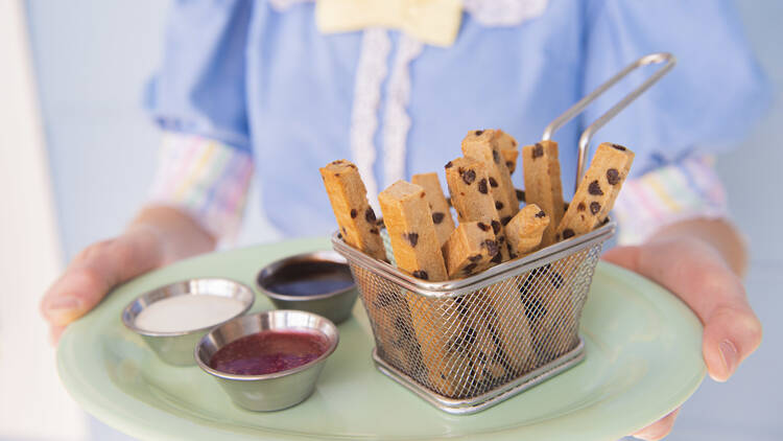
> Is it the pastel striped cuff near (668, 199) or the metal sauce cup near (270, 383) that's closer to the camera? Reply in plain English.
The metal sauce cup is the nearer one.
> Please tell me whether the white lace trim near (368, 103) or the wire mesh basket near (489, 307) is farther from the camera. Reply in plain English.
The white lace trim is further away.
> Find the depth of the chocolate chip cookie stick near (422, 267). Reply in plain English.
I'd say 42.1 cm.
